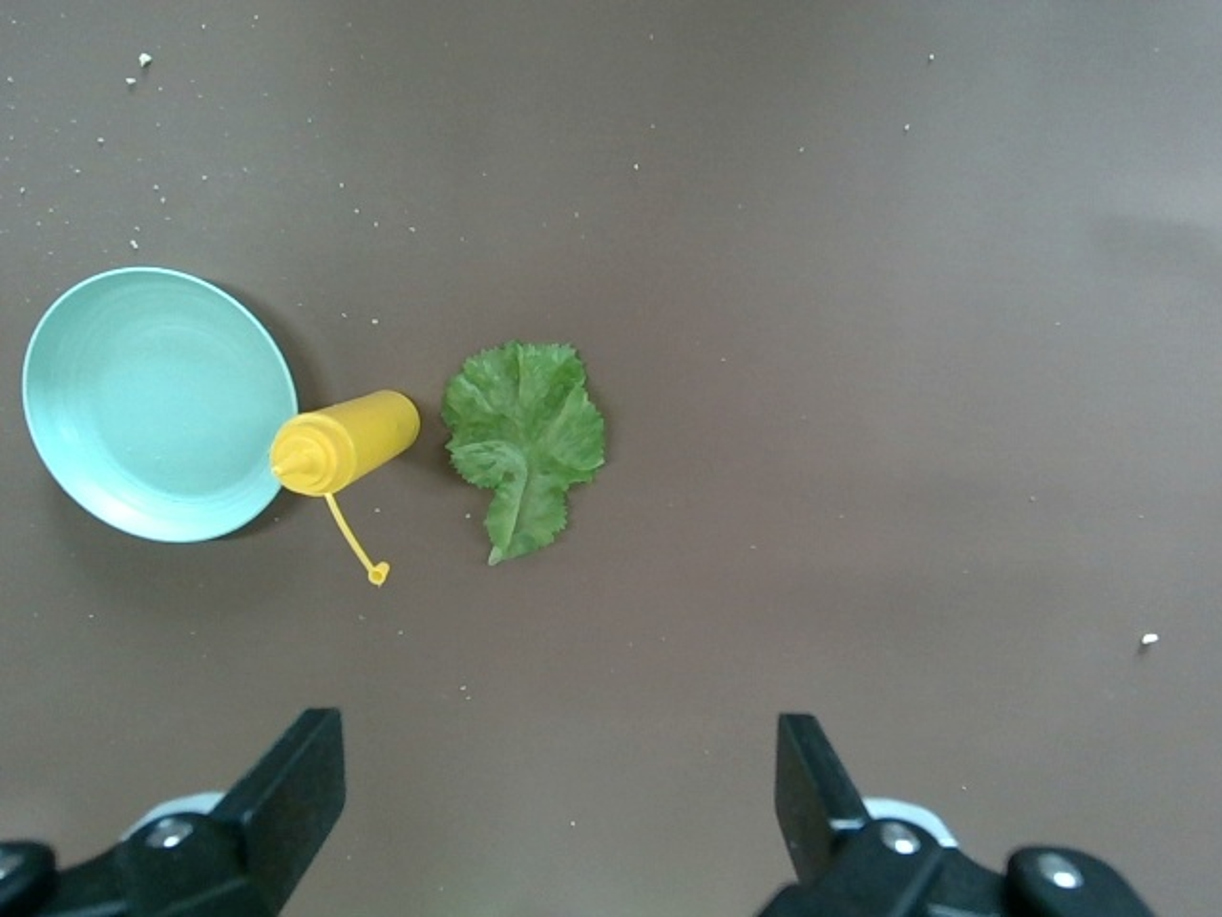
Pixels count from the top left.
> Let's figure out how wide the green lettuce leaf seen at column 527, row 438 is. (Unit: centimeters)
10.9 cm
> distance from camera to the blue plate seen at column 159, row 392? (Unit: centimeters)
54.3 cm
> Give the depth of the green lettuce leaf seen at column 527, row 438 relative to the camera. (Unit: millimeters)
541 mm
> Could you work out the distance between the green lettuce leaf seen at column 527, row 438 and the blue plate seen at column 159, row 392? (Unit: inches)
10.9 in
